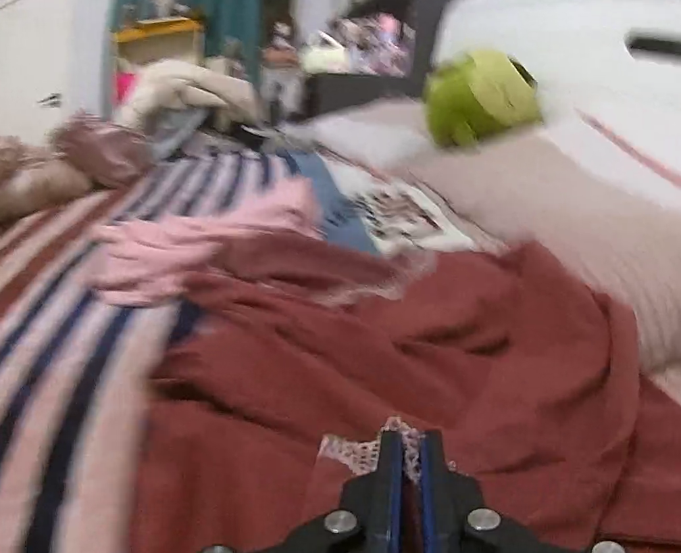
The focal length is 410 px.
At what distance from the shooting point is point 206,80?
160.3 centimetres

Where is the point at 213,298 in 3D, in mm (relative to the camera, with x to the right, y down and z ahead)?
(-103, 15, 317)

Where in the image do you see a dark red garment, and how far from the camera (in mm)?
(478, 354), 261 mm

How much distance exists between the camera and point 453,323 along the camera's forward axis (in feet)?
0.927

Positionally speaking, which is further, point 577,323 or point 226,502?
point 577,323

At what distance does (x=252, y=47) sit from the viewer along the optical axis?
2.421 metres

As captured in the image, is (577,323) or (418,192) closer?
(577,323)

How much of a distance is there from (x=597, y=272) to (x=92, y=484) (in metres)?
0.398

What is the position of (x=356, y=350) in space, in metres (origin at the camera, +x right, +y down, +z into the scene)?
(0.009, 0.044, 0.241)

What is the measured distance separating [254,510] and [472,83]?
78.8 centimetres

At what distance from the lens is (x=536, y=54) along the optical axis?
85.7 centimetres

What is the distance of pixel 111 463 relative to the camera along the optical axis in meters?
0.194

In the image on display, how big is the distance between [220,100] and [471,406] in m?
1.810

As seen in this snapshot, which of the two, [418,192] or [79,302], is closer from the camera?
[79,302]

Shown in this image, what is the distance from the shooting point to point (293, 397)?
0.701ft

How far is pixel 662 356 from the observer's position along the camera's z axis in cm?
23.2

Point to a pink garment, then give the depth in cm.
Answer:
(202, 242), 42.9 cm

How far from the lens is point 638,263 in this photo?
0.275 metres

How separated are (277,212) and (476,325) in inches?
9.99
